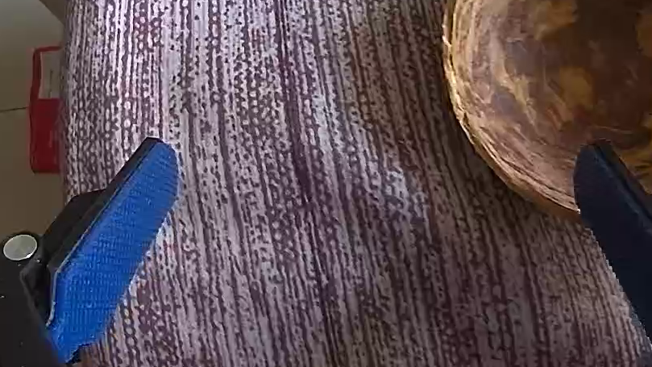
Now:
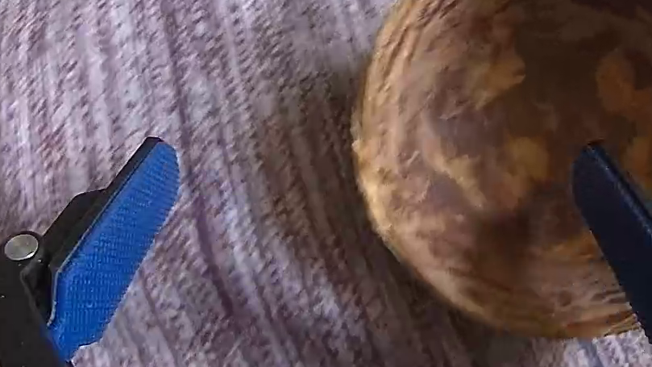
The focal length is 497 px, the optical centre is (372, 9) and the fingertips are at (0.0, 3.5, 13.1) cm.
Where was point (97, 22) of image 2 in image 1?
out of view
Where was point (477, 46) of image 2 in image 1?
out of view
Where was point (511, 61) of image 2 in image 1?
[568, 3]
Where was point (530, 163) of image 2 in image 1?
[576, 92]
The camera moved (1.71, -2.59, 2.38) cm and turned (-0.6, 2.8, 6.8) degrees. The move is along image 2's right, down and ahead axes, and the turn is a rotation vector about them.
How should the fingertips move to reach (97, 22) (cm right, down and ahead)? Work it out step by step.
Same point in image 1: out of view, so can't triangulate
Depth ~ 14.1 cm
Right of the camera ~ -8.7 cm
Down from the camera ~ 0.4 cm
From the fingertips = (right, down, depth) - fingertips = (-8.7, 0.4, 14.1) - (0.0, 3.5, 13.1) = (-8.7, -3.1, 1.0) cm
Between the fingers? no
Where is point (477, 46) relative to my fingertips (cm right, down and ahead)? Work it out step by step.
Same point in image 1: out of view, so can't triangulate
Depth ~ 13.6 cm
Right of the camera = (x - centre x) * depth / focal length = (477 - 372) * 13.6 / 497 = 2.9 cm
Down from the camera = (y - centre y) * depth / focal length = (46 - 9) * 13.6 / 497 = 1.0 cm
From the fingertips = (right, down, depth) - fingertips = (2.9, 1.0, 13.6) - (0.0, 3.5, 13.1) = (2.9, -2.5, 0.5) cm
Between the fingers? no
